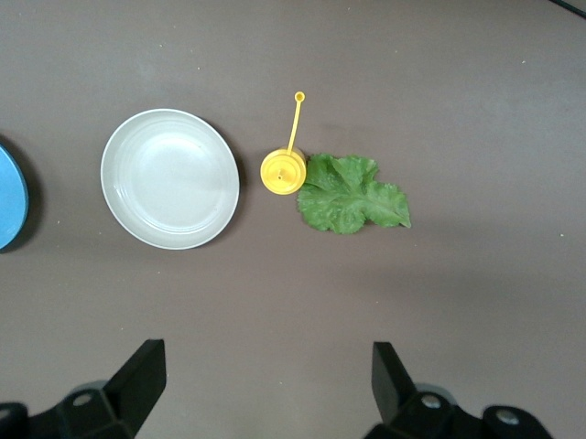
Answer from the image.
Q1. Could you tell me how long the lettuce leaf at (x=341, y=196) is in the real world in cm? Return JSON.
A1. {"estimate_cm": 15.1}

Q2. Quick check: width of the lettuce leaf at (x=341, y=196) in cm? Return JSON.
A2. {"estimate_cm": 10.5}

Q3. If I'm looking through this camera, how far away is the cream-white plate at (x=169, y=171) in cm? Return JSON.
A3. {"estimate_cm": 51.2}

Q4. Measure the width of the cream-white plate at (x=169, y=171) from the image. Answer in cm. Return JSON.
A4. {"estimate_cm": 19.9}

